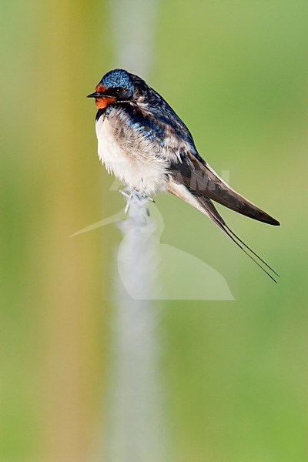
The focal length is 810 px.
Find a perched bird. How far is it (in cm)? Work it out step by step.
Position in the image: (162, 152)
Opposite edges: (95, 88), (276, 272)
Size in pixels = √((276 − 95)² + (272 − 88)²) = 258 px
Physical size ≈ 16.3 cm
Distance from the camera = focal length × physical size / size in pixels = 810 × 16.3 / 258 = 51.2 cm
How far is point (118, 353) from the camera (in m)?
0.547
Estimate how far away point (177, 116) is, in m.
0.518
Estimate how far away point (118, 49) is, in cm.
51.8
